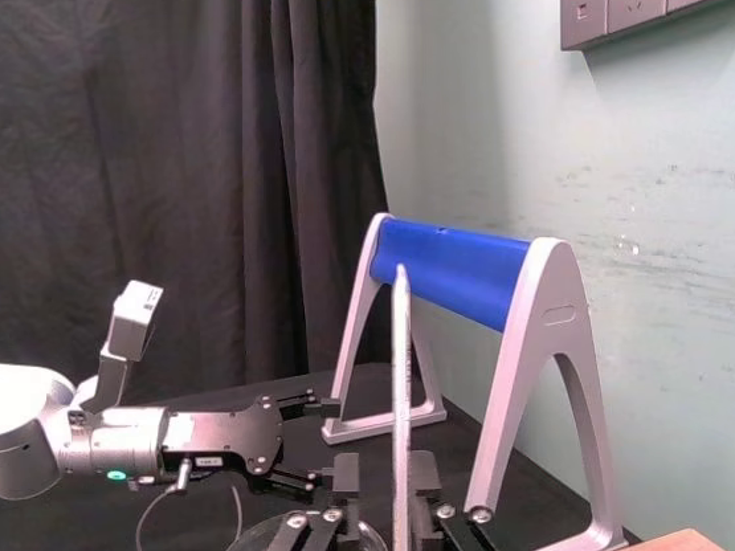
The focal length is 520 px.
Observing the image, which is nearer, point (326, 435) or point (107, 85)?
point (326, 435)

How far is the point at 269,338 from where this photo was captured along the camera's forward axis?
1.155m

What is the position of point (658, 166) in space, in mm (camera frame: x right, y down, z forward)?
(382, -143, 692)

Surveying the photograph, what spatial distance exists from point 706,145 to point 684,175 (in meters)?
0.043

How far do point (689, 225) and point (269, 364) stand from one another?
84.3 cm

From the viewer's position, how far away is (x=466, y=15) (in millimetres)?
1047

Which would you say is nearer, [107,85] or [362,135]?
[362,135]

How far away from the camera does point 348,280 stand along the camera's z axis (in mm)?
1034

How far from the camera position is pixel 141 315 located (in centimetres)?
34.1

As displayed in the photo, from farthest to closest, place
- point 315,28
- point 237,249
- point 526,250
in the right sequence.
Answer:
point 237,249, point 315,28, point 526,250

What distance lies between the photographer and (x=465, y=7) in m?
1.044

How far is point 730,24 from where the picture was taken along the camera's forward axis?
0.592 meters

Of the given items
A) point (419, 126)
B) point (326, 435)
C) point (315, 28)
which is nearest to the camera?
point (326, 435)

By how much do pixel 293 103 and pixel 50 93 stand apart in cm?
62.2

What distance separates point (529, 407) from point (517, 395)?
0.714 metres

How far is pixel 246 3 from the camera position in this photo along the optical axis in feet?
3.495

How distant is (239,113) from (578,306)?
3.171 feet

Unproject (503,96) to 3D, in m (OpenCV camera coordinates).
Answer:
(0.251, -0.331, 0.972)

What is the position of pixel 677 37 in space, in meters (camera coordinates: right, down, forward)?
(0.380, -0.292, 0.651)

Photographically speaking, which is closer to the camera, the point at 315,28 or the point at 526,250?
the point at 526,250

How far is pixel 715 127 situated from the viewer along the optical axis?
0.618m

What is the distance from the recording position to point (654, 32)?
67.5cm

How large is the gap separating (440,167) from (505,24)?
1.132ft
